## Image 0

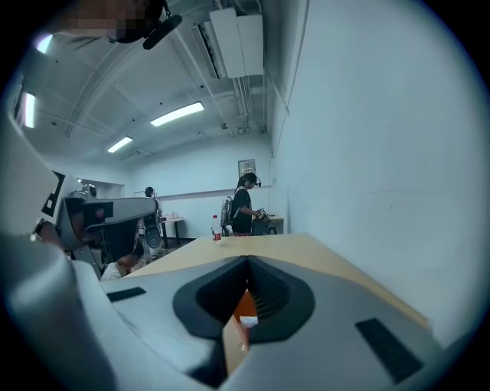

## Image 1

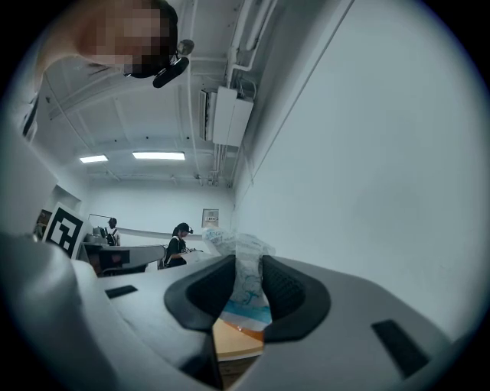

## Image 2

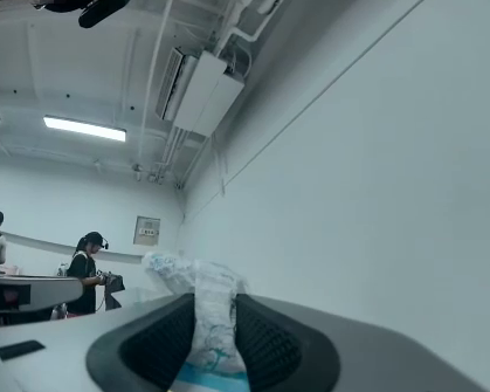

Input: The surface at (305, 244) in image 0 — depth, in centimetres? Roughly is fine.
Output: Estimated at 71 centimeters.
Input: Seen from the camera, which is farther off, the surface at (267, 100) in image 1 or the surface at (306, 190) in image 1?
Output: It's the surface at (267, 100) in image 1.
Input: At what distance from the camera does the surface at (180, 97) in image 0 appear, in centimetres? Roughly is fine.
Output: The depth is 188 centimeters.
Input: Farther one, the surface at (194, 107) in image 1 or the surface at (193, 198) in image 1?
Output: That's the surface at (193, 198) in image 1.
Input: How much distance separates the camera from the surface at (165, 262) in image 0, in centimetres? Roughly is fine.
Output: I'd say 54 centimeters.
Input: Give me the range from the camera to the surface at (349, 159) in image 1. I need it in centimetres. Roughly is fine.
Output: The depth is 42 centimeters.
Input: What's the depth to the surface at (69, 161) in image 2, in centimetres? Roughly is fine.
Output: 249 centimeters from the camera.
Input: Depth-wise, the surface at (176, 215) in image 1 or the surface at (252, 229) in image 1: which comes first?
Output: Pretty sure it's the surface at (252, 229) in image 1.
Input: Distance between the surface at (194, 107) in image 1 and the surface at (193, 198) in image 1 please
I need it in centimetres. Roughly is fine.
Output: My estimate is 245 centimeters.
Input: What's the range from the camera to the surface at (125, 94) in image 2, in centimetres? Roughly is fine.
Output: The surface at (125, 94) in image 2 sits about 197 centimeters away.
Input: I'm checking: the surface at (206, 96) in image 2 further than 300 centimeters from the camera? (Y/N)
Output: N
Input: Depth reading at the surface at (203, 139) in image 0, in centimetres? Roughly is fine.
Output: About 328 centimeters.
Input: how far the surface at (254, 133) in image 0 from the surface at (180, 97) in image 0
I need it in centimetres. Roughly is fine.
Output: I get 210 centimeters.
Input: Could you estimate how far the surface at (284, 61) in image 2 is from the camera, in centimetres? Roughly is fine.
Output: About 153 centimeters.
